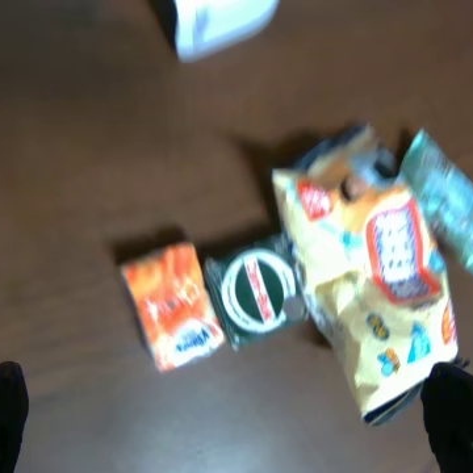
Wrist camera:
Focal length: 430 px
Operator: Actual length of the orange packet at pixel <163, 277>, please.
Robot: Approx. 7.5 centimetres
Operator: Is it the pale green packet at pixel <468, 221> or the orange packet at pixel <163, 277> that's farther from the camera?
Robot: The pale green packet
Operator: Is the orange packet at pixel <163, 277>'s width bigger than 3 centimetres? Reply YES or NO.
Robot: YES
